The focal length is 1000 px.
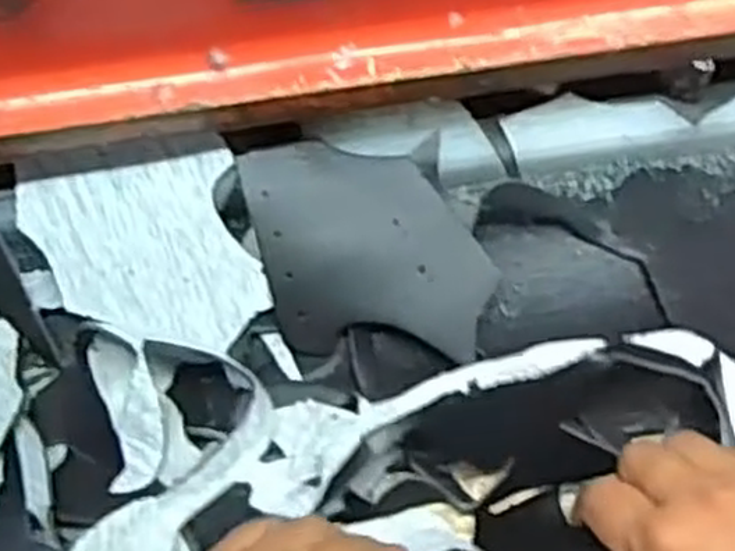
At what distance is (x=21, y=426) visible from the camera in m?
0.441

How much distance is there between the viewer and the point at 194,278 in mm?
478

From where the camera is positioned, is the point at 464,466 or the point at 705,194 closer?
the point at 464,466

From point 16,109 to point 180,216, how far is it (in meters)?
0.088

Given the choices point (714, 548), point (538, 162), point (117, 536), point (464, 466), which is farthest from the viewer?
point (538, 162)

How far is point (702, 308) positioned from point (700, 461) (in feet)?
0.389

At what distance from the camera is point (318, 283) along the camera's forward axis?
48.5cm

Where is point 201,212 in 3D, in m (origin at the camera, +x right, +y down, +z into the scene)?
(-0.079, -0.030, 0.480)

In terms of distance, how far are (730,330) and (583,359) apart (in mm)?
103

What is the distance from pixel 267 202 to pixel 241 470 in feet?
0.425

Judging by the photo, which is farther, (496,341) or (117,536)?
(496,341)

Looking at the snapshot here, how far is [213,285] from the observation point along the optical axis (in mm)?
480

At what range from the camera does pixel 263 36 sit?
1.456ft

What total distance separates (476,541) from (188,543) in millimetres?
124

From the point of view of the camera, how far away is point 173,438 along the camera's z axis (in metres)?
0.434

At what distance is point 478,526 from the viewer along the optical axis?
0.442 metres

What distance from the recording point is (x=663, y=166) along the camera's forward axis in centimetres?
53.3

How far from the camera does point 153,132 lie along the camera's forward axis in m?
0.451

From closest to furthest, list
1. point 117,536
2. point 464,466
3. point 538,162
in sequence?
point 117,536
point 464,466
point 538,162

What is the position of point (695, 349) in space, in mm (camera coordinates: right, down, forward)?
(150, 34, 458)

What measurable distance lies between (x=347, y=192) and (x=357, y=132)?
0.032 m

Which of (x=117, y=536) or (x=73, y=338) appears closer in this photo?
(x=117, y=536)

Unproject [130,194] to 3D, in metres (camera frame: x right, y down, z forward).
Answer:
(-0.114, -0.039, 0.481)
